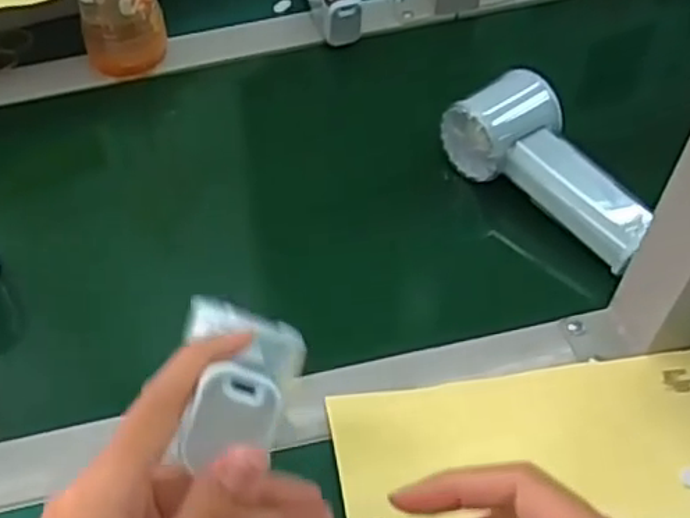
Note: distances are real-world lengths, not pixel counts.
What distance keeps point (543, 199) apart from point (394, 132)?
0.465m

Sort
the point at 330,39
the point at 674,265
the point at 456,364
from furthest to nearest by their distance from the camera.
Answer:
1. the point at 330,39
2. the point at 456,364
3. the point at 674,265

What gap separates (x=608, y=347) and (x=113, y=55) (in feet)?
1.337

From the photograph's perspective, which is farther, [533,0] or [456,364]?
[533,0]

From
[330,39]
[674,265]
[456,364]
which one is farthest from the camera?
[330,39]

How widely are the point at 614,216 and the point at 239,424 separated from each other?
308mm

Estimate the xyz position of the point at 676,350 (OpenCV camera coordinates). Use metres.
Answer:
(0.178, 0.050, 0.457)

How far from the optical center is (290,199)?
110.2 cm

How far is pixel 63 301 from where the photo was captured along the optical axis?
2.633 ft

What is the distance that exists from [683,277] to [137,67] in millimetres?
414

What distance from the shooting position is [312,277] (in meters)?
1.102

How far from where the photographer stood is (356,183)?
1.022 meters

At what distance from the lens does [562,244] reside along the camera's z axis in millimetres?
522

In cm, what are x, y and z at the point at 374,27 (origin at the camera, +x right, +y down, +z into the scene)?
(2.1, -19.3, 67.3)

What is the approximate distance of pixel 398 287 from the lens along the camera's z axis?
1009 mm

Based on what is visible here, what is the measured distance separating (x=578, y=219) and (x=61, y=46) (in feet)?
1.411

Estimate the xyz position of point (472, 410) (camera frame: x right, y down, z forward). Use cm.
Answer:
(7.0, 8.7, 46.0)

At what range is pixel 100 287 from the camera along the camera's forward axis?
0.811 metres

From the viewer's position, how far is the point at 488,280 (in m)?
0.938

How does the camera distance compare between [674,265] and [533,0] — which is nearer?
[674,265]

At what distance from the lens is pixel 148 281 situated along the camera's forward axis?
32.55 inches

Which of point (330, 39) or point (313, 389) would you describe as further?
point (330, 39)

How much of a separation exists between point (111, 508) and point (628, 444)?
30.6 cm
